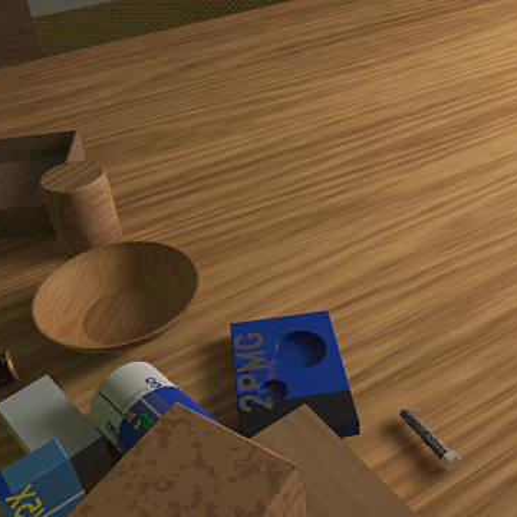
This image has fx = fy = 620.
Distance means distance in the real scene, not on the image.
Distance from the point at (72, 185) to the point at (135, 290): 71 mm
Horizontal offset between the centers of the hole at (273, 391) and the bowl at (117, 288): 99 mm
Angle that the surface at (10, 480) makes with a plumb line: 89°
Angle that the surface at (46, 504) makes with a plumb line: 0°
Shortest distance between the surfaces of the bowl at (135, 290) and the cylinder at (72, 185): 25 mm
